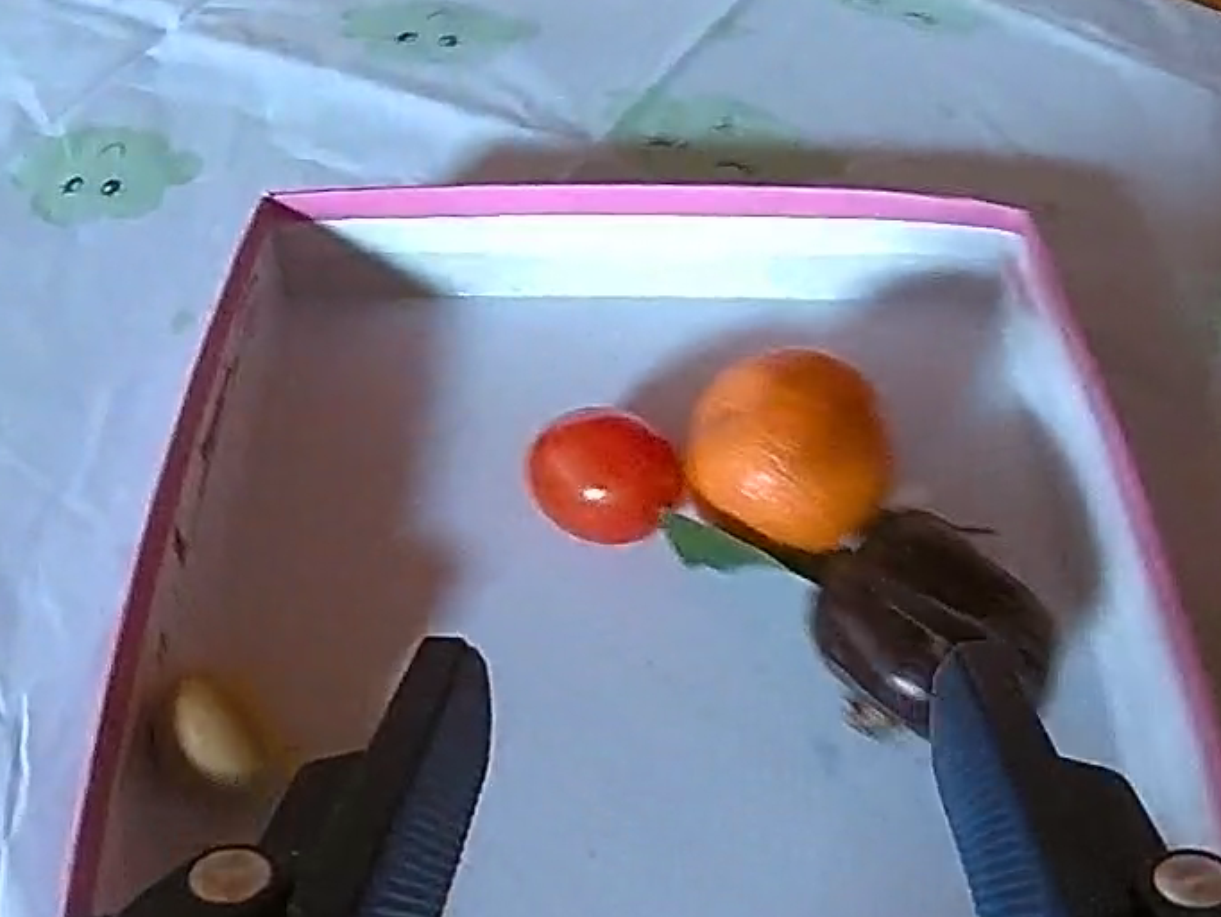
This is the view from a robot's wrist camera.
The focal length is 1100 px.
**Question:** Assess: is the red tomato at [602, 475] narrow enough for a finger spread of 60 mm? Answer yes or no.
**Answer:** yes

**Question:** For a robot that picked up the small pale fruit at [215, 731], which way would it carry it to reach the dark purple fruit at [922, 620], left or right in the frame?
**Answer:** right

**Question:** Tell me whether the dark purple fruit at [922, 620] is left or right of the pink-rimmed white box at [1127, 484] in the image.
**Answer:** left

**Question:** If the robot picked up the small pale fruit at [215, 731], which horizontal direction would it need to carry it to reach the red tomato at [602, 475]?
**Answer:** right

**Question:** Considering only the image's vertical axis, to reach the small pale fruit at [215, 731], which way does the pink-rimmed white box at [1127, 484] need to move?
**Answer:** down

